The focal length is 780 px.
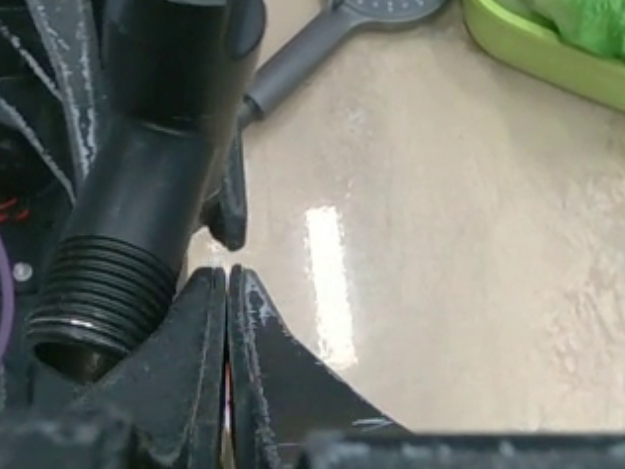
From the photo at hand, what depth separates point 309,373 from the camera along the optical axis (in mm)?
94

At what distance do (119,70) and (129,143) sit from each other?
12 mm

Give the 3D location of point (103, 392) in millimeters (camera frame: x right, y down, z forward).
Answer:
(-23, 18, 86)

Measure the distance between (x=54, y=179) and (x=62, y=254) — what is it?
0.457 metres

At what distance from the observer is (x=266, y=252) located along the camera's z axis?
1.911 ft

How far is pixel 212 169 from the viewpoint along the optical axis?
141mm

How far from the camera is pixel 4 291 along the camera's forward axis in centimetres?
52.5

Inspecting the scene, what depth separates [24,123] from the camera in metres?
0.197

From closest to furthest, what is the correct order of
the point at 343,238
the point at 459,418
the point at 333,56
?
the point at 459,418, the point at 343,238, the point at 333,56

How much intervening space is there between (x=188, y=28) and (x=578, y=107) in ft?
1.971

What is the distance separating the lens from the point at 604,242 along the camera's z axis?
0.615 metres

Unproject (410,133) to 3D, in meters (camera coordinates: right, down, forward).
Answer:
(0.077, -0.081, 0.632)

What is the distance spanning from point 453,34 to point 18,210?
387mm

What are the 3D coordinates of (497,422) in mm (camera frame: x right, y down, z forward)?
(125, 128, 556)

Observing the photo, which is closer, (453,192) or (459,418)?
(459,418)

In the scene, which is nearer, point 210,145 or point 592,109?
point 210,145

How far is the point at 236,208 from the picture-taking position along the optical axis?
17.0 centimetres

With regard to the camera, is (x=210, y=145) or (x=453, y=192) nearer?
(x=210, y=145)

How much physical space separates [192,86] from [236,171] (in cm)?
5.2

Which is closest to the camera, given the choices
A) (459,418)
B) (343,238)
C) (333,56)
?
(459,418)

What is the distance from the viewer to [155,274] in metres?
0.118

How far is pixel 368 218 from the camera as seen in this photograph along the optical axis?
0.601m

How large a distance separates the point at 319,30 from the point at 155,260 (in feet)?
1.782
